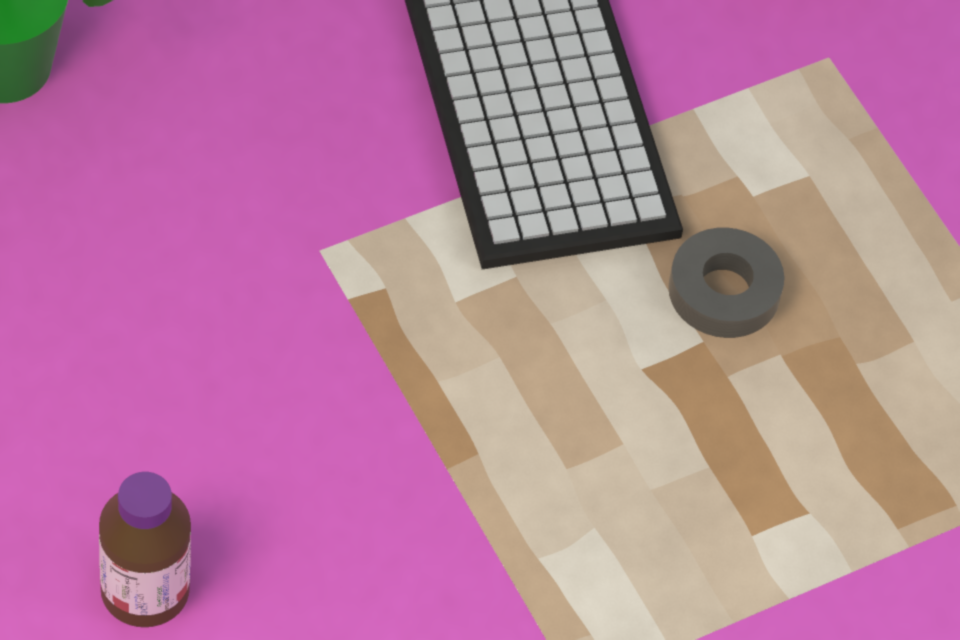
From where this photo was taken, how far away is point 514,69? Reply in plain English. Approximately 238 centimeters.
From the camera, how far is point 65,598? Reply in plain English. It's about 216 centimeters away.
The bottle at pixel 144,552 — depth? Reply in plain English. 209 centimeters from the camera.
Camera-to-point 894,629 range? Reply in plain English. About 219 centimeters.
How far off is point 207,106 from whoever took this picture? Reply in plain English. It's about 236 centimeters away.
Tell me the distance from the camera to point 347,565. Reply in plain English. It's 219 centimeters away.
Now find how far point 532,231 is from the bottle at pixel 144,552. Reply in plain English. roughly 36 centimeters
What depth does the camera see point 532,231 at? Reply in plain English. Roughly 231 centimeters.
